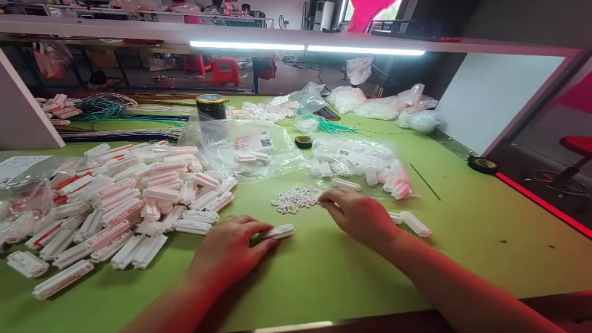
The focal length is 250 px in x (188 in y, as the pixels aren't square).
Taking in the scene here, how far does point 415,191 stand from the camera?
543 mm

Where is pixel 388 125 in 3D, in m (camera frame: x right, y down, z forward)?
(0.317, -0.190, 0.842)

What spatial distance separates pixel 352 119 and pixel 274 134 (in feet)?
1.190

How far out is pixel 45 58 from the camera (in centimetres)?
169.8

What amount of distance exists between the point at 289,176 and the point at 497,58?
665 millimetres

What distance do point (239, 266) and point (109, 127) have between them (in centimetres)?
64.9

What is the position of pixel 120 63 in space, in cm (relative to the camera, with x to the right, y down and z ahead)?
(-207.9, -159.8, 263.1)

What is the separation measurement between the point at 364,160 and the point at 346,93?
500 millimetres

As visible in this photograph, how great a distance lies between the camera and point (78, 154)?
55.6 cm

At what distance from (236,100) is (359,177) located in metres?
0.636

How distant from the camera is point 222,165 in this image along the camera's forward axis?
1.655 feet

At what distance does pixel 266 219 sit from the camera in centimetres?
44.8

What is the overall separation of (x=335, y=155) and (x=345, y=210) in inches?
7.91

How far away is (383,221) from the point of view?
365mm

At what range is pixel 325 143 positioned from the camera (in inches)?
24.37

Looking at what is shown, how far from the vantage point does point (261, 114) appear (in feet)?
2.494

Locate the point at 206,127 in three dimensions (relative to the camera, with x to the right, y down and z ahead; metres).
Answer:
(-0.203, -0.118, 0.541)

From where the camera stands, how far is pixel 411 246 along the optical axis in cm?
34.5
